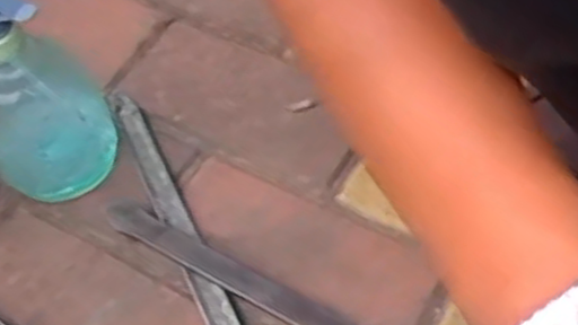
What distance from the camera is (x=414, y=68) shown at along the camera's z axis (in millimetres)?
283

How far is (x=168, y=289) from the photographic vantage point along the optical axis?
552 mm

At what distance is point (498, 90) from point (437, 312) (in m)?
0.276

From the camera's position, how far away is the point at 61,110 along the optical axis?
56.6cm

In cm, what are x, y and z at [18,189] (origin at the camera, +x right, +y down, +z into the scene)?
(-19.2, 1.9, 59.5)

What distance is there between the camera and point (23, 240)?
1.930 feet

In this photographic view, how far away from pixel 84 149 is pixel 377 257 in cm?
21.9

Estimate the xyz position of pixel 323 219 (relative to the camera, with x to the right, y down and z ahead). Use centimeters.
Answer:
(2.4, 3.9, 57.2)

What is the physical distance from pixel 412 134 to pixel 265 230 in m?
0.302

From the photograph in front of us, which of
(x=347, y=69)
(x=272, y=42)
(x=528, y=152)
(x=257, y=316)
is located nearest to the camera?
(x=528, y=152)

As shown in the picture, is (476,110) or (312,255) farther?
(312,255)

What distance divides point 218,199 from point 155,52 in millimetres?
156

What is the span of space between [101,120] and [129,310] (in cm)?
13.9

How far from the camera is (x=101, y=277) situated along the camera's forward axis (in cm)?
56.5

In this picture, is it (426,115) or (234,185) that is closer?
(426,115)

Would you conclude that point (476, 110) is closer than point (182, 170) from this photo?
Yes

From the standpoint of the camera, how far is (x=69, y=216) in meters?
0.599

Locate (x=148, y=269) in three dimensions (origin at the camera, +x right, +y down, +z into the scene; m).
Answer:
(-0.095, 0.072, 0.567)

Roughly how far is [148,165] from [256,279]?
0.406ft

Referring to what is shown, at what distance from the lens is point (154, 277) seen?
560mm

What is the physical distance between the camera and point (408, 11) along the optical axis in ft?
0.944

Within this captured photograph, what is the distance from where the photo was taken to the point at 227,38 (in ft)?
2.197

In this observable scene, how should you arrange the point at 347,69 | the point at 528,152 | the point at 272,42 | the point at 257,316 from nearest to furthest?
the point at 528,152 < the point at 347,69 < the point at 257,316 < the point at 272,42
